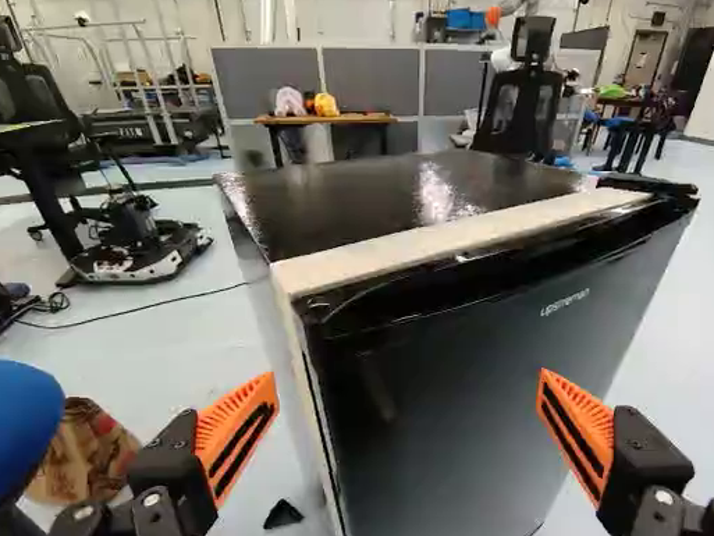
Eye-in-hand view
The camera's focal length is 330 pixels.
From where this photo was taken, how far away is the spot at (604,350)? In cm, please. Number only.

38.2

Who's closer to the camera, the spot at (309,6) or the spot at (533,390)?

spot at (533,390)

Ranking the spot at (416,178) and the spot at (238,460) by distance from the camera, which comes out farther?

spot at (416,178)

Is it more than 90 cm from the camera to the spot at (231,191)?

No.

